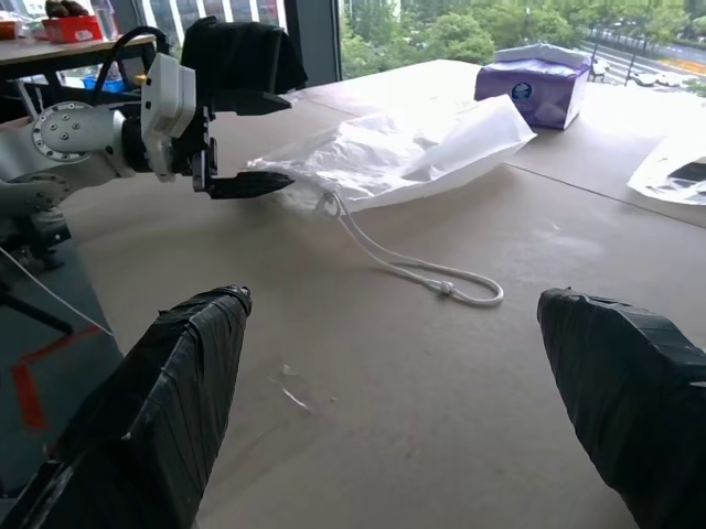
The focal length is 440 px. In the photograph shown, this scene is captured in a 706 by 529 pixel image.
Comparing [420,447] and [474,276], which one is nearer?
[420,447]

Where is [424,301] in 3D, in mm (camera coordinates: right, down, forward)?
(49, 24, 276)

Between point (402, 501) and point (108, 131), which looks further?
point (108, 131)

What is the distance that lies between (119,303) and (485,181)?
336 millimetres

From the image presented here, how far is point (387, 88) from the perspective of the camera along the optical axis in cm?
77.7

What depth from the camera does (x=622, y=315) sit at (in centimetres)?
7.4

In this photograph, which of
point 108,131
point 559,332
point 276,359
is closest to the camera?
point 559,332

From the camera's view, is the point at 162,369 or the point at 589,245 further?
the point at 589,245

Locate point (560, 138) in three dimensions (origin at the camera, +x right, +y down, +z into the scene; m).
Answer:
(0.249, -0.147, 0.504)

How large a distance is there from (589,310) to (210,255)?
294 mm

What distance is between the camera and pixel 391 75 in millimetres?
855

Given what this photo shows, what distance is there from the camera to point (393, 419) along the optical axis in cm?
20.7

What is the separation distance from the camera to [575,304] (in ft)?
0.284

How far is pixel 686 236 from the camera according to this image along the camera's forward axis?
1.057 ft

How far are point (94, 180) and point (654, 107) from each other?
678 millimetres

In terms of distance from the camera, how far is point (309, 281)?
11.82 inches

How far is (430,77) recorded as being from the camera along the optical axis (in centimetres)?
80.9

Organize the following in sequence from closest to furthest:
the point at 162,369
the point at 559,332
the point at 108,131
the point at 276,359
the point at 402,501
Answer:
the point at 162,369
the point at 559,332
the point at 402,501
the point at 276,359
the point at 108,131

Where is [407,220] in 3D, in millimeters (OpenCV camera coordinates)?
(51, -37, 370)

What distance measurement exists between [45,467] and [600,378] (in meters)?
0.085

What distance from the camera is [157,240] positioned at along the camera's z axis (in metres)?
0.354

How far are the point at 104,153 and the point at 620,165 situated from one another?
0.479m
